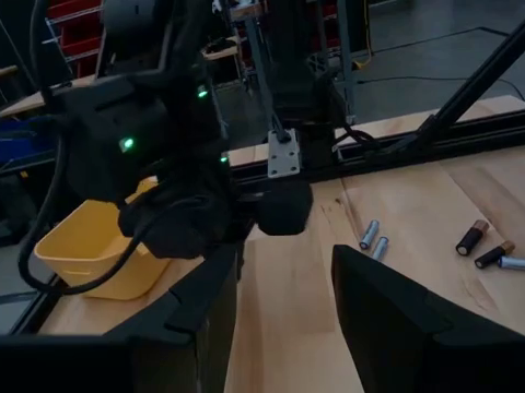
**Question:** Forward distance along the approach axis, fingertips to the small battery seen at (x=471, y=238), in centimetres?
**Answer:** 22.6

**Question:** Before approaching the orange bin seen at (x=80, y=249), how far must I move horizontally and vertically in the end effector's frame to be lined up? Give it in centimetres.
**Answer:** left by 23.6 / down by 16.6

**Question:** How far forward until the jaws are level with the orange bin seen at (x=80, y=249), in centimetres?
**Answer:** 32.0

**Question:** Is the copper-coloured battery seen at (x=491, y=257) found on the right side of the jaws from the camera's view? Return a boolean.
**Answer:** true

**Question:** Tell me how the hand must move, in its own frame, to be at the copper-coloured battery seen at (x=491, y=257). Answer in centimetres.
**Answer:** right by 22.0 / down by 11.0 / forward by 20.0

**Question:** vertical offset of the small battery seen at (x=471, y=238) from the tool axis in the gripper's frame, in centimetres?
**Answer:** down by 10.3

